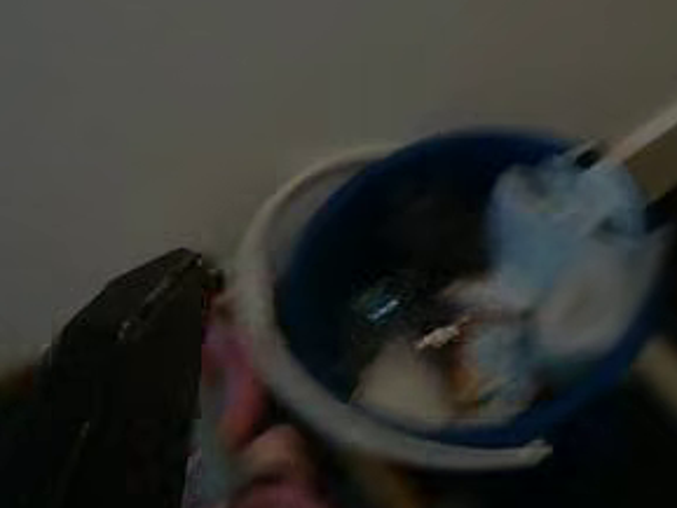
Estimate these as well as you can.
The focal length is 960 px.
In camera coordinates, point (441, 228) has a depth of 0.744 metres.
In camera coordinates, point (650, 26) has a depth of 0.874 metres.
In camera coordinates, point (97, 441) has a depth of 0.079 metres.
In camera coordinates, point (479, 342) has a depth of 0.718 metres.
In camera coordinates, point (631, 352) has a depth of 0.646 metres.
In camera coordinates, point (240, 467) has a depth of 0.619 metres.
